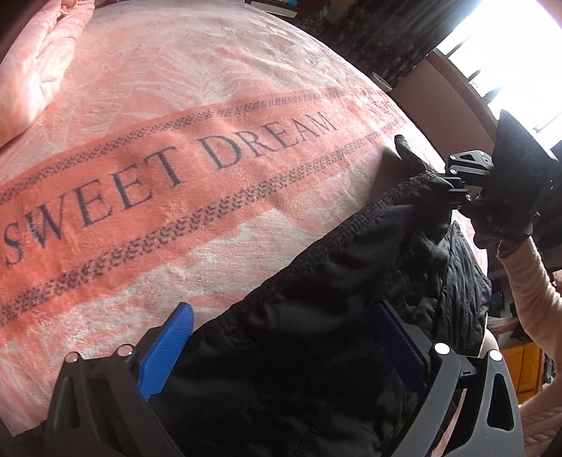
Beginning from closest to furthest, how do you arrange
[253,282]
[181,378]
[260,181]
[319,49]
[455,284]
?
[181,378] → [253,282] → [260,181] → [455,284] → [319,49]

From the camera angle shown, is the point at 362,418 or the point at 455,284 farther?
the point at 455,284

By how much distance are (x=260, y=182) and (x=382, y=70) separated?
2.347m

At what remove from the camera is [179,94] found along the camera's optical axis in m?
0.224

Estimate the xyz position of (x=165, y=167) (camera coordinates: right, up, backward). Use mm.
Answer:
(-105, 57, -178)

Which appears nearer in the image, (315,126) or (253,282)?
(253,282)

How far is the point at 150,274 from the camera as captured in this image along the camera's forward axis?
140 mm

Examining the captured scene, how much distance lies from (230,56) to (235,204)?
1.038 ft

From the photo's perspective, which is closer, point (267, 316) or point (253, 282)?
point (267, 316)

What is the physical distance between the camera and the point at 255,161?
0.222 meters

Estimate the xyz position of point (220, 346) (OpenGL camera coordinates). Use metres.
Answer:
(-0.039, -0.075, -0.124)

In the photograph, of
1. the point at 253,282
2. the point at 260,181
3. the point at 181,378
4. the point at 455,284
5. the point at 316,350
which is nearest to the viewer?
the point at 181,378

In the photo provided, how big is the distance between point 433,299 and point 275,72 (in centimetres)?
43.2

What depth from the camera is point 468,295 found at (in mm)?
270

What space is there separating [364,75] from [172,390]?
2.997 ft

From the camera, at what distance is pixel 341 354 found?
0.150 meters

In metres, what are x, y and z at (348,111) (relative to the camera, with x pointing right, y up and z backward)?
(0.128, 0.226, -0.371)

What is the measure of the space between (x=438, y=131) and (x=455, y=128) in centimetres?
18.6

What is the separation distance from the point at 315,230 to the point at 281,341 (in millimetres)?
115

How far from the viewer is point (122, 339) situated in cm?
11.0

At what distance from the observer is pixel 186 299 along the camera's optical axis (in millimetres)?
144

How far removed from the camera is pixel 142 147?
0.176 meters

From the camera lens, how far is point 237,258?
0.174 m
